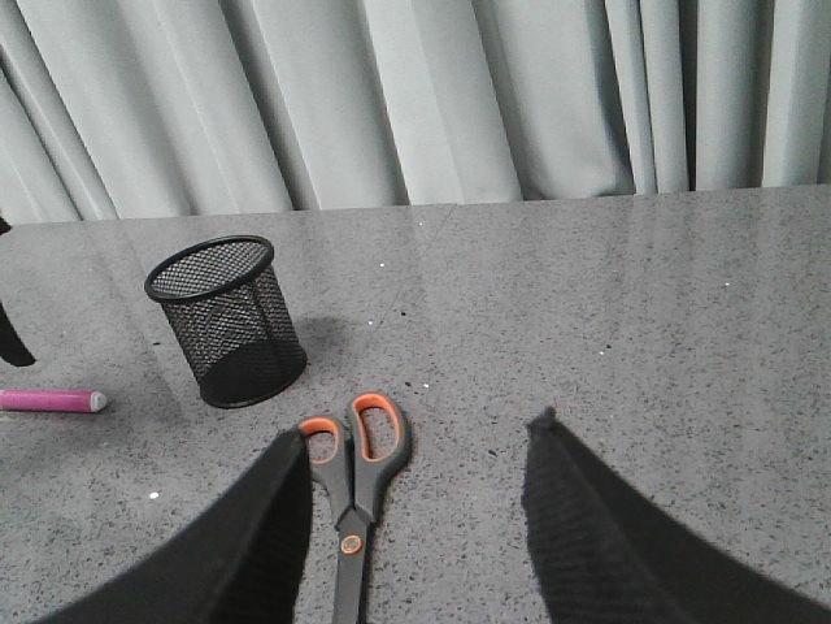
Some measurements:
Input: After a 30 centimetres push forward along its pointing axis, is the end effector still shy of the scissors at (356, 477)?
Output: nope
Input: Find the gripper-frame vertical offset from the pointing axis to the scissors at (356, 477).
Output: down: 15.4 centimetres
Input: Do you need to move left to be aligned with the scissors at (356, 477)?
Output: yep
